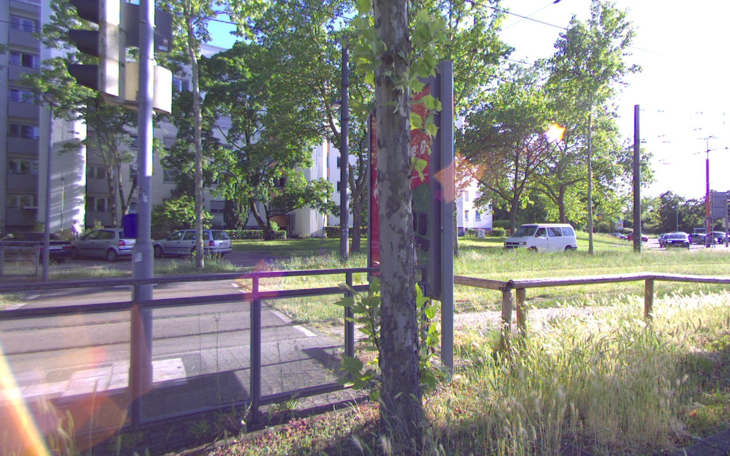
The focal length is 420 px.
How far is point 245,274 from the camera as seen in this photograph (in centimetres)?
1136

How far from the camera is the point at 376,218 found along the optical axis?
2.41 m

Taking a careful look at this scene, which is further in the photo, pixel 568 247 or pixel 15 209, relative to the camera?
pixel 15 209

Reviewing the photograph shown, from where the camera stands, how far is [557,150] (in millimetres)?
34723

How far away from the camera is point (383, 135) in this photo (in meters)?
2.32

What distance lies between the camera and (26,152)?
35.3m

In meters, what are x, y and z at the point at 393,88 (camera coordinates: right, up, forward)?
(0.16, 0.74, 2.30)

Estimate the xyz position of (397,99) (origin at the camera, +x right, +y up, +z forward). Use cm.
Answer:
(18, 68, 233)

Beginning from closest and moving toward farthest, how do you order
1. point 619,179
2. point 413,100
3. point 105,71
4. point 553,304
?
point 413,100 → point 105,71 → point 553,304 → point 619,179

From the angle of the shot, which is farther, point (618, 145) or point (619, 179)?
point (619, 179)

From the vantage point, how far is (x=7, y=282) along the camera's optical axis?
10.1 metres

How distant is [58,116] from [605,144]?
1597 inches

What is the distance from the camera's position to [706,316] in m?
6.18

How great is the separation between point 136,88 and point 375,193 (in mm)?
2436

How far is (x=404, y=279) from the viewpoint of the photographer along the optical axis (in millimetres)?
4003

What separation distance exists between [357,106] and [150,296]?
7.70 metres

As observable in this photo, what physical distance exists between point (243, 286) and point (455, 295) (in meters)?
4.77

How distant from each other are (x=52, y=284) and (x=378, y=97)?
1077 cm

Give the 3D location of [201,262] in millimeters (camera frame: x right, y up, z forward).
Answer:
(-5187, -1068, 13770)

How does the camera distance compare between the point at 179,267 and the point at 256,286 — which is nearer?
the point at 256,286

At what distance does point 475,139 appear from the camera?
32898 millimetres

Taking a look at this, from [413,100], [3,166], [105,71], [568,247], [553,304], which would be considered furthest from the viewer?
[3,166]

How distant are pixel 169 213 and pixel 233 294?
2992 cm
